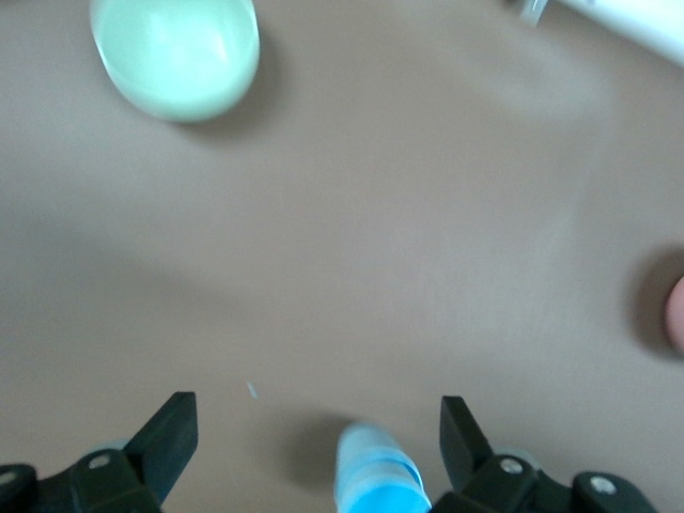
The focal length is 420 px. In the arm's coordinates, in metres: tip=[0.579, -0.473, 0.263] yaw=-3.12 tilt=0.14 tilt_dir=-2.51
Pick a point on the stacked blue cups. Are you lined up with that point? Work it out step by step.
Stacked blue cups: pixel (376, 476)
Where the gripper would land: (305, 320)
Offset right in the image ≈ 0.053 m
Offset up in the image ≈ -0.111 m
Image right, in the arm's axes = (cos(yaw), sin(yaw)) = (cos(-3.12), sin(-3.12)) = (-1.000, -0.022)
Image up, in the arm's axes = (-sin(yaw), cos(yaw)) = (0.022, -1.000)
Move = offset right × image right + offset up × image up = 0.053 × (-1.000, -0.022) + (-0.111) × (0.022, -1.000) = (-0.055, 0.110) m
Target = tip + move = (0.579, -0.473) + (-0.055, 0.110) = (0.524, -0.363) m
Length of the move = √((-0.055)² + 0.110²) = 0.123 m
Lined up (within 0.02 m)? 0.123 ≥ 0.02, so no
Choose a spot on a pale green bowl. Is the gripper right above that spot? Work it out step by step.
Pale green bowl: pixel (176, 52)
Where the gripper would land: (305, 320)
Offset right in the image ≈ -0.121 m
Offset up in the image ≈ 0.265 m
Image right, in the arm's axes = (cos(yaw), sin(yaw)) = (cos(-3.12), sin(-3.12)) = (-1.000, -0.022)
Image up, in the arm's axes = (-sin(yaw), cos(yaw)) = (0.022, -1.000)
Move = offset right × image right + offset up × image up = -0.121 × (-1.000, -0.022) + 0.265 × (0.022, -1.000) = (0.127, -0.262) m
Target = tip + move = (0.579, -0.473) + (0.127, -0.262) = (0.706, -0.735) m
Length of the move = √(0.127² + (-0.262)²) = 0.291 m
Lined up (within 0.02 m)? 0.291 ≥ 0.02, so no
